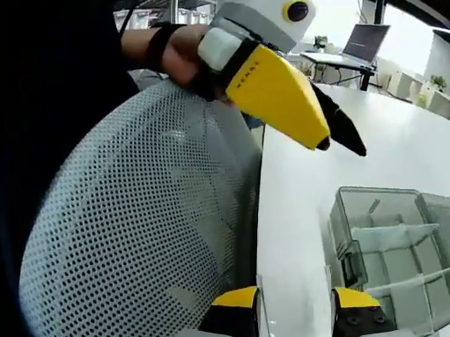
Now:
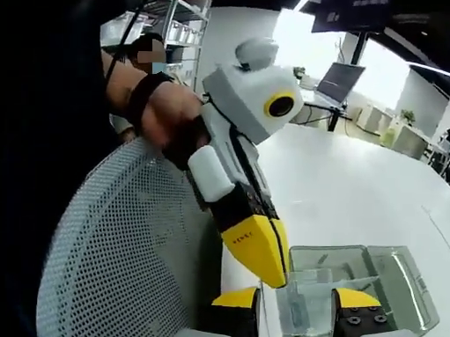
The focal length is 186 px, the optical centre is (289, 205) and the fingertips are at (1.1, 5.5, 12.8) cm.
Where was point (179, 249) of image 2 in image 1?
[210, 211]
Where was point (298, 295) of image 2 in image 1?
[353, 241]
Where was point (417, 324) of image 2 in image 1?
out of view
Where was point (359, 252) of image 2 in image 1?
[413, 198]
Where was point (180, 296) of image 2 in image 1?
[214, 262]
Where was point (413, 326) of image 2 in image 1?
out of view
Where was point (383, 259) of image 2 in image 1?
[436, 209]
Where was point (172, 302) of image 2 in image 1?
[203, 270]
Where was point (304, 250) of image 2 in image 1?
[354, 192]
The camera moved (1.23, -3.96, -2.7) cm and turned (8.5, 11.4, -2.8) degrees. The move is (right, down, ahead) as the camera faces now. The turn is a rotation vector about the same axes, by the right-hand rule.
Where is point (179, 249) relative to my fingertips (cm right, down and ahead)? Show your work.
In image 1: (210, 211)
Lens distortion: too large to triangulate
Depth by eye ~ 18.5 cm
Right of the camera ~ -12.8 cm
Down from the camera ~ 5.2 cm
From the fingertips = (right, down, depth) - fingertips = (-12.8, 5.2, 18.5) - (1.1, 5.5, 12.8) = (-13.9, -0.3, 5.7) cm
Is that point where the fingertips would close? no
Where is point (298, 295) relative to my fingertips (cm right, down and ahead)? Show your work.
In image 1: (353, 241)
Lens distortion: too large to triangulate
Depth by eye ~ 17.8 cm
Right of the camera ~ 1.0 cm
Down from the camera ~ 9.4 cm
From the fingertips = (right, down, depth) - fingertips = (1.0, 9.4, 17.8) - (1.1, 5.5, 12.8) = (-0.1, 3.9, 5.0) cm
Is that point where the fingertips would close? no
